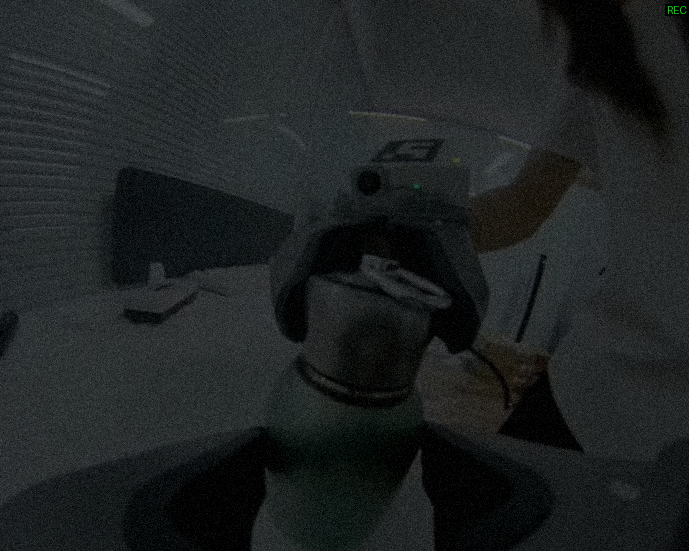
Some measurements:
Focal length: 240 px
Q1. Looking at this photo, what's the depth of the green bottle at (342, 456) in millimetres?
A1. Maybe 80 millimetres.

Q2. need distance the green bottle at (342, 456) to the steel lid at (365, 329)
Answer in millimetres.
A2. Close to 56 millimetres.

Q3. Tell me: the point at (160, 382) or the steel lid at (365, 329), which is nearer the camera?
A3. The steel lid at (365, 329) sits closer.

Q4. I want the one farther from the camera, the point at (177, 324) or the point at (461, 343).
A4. The point at (177, 324) is the farther one.

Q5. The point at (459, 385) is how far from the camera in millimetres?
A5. I'd say 1650 millimetres.

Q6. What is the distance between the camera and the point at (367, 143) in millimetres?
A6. The point at (367, 143) sits about 2278 millimetres away.

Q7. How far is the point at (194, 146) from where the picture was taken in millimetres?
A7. 537 millimetres.

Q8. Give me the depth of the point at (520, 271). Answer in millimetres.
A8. Approximately 2033 millimetres.

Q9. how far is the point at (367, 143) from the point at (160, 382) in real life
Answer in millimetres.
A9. ~2578 millimetres

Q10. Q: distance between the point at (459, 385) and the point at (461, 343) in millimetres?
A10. It comes to 1994 millimetres.

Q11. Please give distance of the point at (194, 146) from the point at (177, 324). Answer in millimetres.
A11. About 499 millimetres apart.

